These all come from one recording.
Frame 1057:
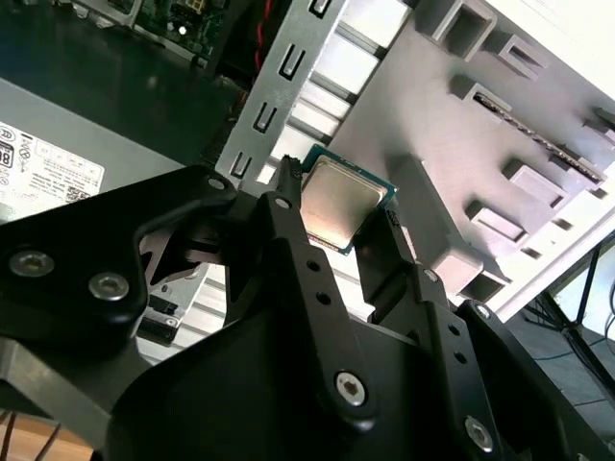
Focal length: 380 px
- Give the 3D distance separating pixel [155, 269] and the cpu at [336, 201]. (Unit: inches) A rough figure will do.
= 3
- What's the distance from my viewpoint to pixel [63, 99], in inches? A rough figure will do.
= 6
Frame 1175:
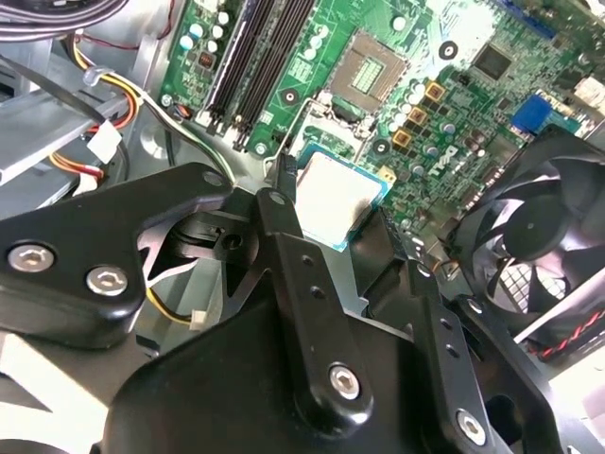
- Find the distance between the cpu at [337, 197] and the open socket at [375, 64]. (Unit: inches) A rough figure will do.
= 5
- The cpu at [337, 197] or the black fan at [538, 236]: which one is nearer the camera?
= cpu
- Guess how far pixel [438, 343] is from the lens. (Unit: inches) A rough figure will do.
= 3
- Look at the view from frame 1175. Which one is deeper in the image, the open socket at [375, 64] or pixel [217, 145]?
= pixel [217, 145]
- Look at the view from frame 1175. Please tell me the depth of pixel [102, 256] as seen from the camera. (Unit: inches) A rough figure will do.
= 3
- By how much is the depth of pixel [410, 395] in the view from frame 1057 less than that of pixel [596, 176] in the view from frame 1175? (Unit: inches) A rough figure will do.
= 4
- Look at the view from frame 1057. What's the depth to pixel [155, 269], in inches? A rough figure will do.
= 4
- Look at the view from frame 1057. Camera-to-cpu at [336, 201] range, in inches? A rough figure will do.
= 6
